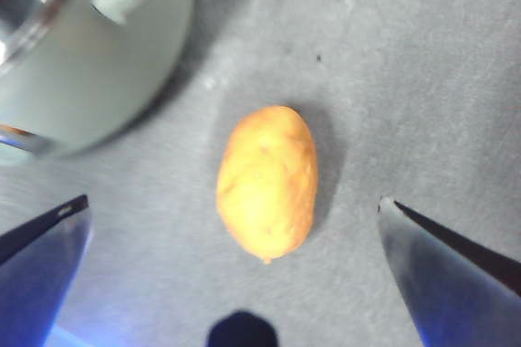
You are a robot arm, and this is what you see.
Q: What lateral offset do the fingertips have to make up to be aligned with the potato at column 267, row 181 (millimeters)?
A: right by 18
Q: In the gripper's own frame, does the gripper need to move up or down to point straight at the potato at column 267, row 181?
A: down
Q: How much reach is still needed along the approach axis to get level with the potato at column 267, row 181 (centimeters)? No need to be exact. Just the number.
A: 9
